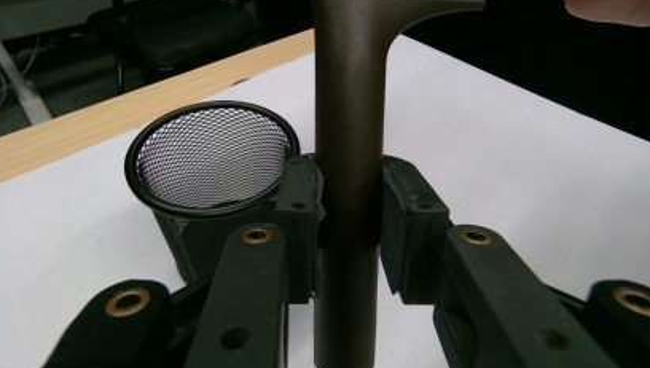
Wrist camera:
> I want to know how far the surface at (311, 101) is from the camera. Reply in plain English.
The range from the camera to the surface at (311, 101) is 39.2 cm.
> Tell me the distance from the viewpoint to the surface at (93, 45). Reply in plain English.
The surface at (93, 45) appears at a camera distance of 172.4 cm.
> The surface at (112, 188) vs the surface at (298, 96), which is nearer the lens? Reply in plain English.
Checking the surface at (112, 188) against the surface at (298, 96), the one with less depth is the surface at (112, 188).
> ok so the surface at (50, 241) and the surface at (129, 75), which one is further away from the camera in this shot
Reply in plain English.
Comparing how far the surface at (50, 241) and the surface at (129, 75) are from the camera, the farther is the surface at (129, 75).
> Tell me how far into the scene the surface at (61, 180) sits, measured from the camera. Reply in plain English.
In this image, the depth of the surface at (61, 180) is roughly 28.9 cm.
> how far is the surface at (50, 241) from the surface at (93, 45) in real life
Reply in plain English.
A string stretched from the surface at (93, 45) to the surface at (50, 241) would measure 191.2 cm.
